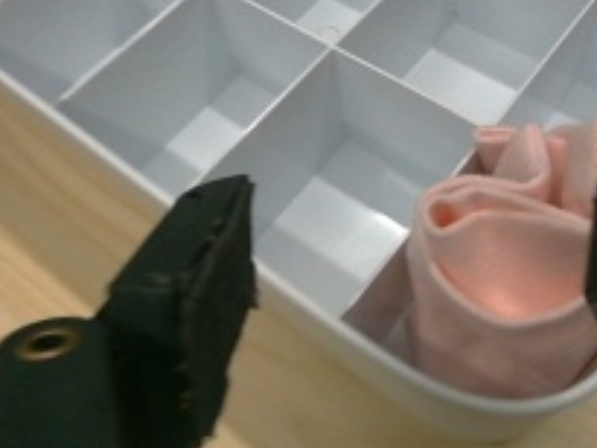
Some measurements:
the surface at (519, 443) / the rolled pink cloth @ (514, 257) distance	0.086 m.
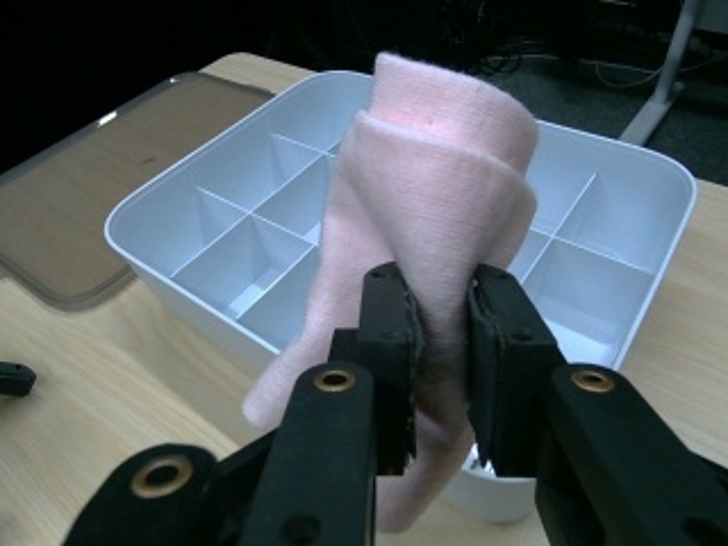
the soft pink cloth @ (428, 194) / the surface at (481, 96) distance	0.020 m.
